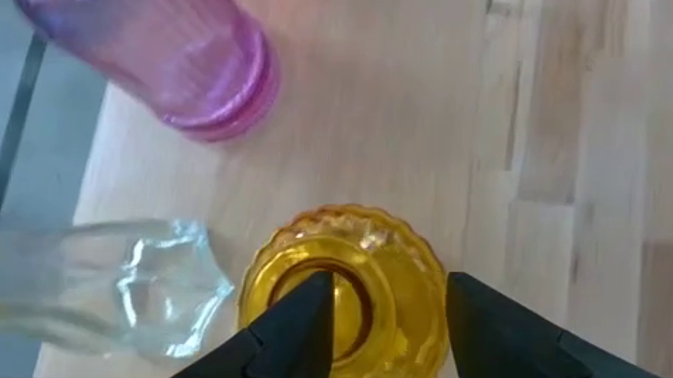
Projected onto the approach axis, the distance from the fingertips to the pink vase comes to 6.3 centimeters.
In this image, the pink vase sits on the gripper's left.
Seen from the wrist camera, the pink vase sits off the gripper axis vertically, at 6.6 centimeters up.
